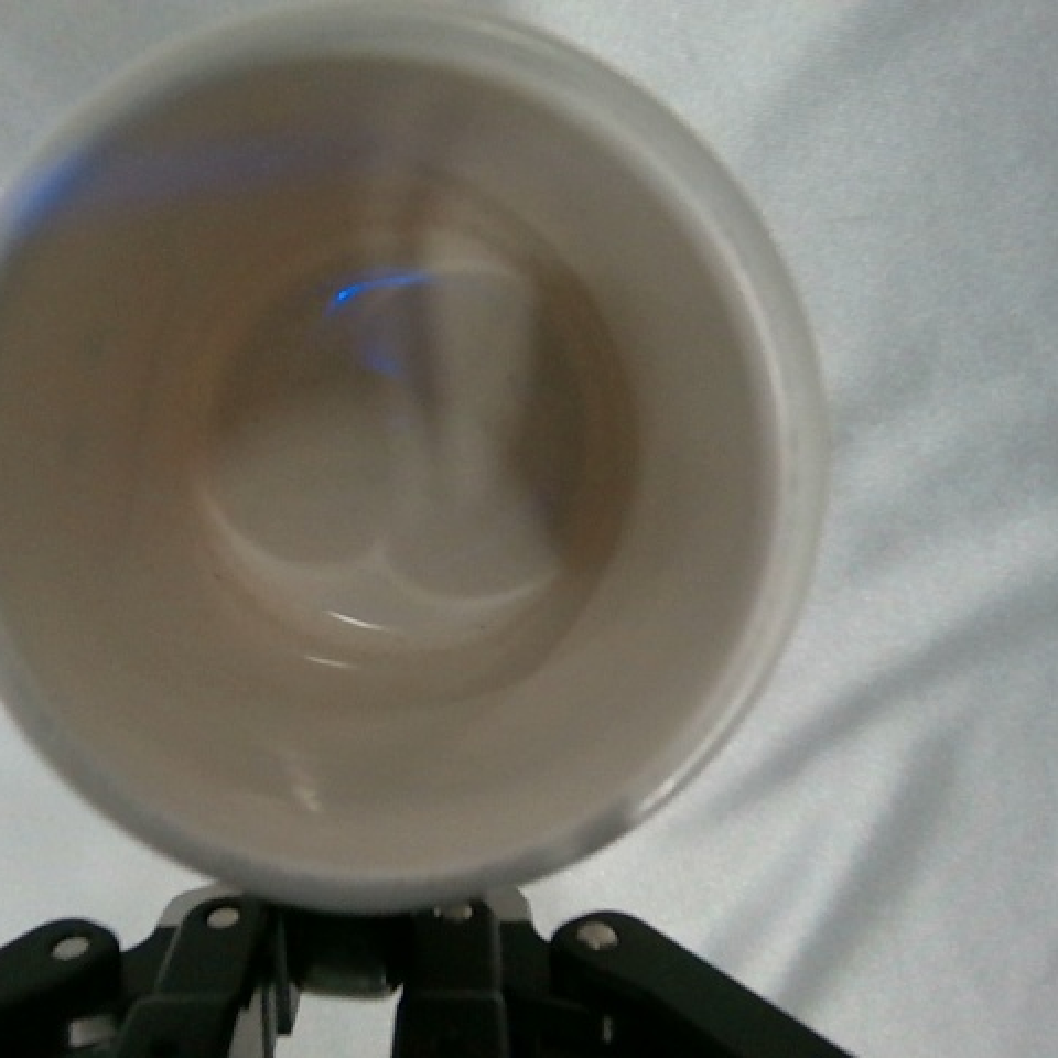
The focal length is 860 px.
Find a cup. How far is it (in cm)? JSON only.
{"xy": [378, 435], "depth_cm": 16.7}
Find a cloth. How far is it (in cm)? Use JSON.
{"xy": [891, 854], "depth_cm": 19.4}
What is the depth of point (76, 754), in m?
0.099
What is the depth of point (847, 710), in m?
0.188
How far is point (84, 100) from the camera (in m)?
0.167
